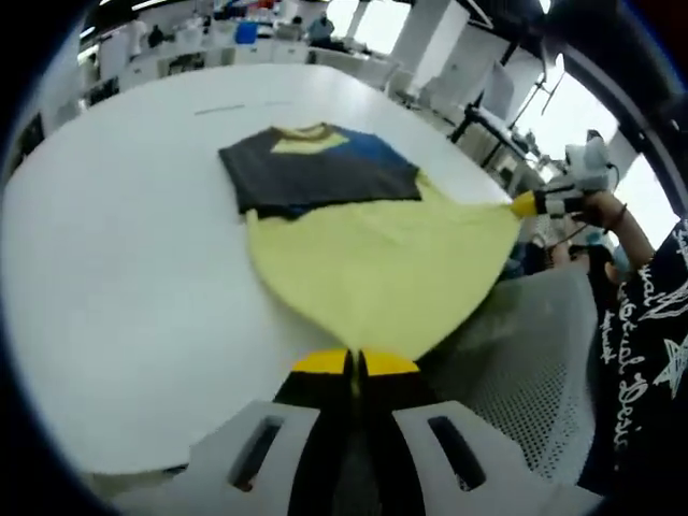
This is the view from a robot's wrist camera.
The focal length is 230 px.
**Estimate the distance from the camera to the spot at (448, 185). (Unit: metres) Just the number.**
0.445

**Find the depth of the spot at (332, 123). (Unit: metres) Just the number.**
0.453

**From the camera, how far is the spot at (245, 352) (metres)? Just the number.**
0.165

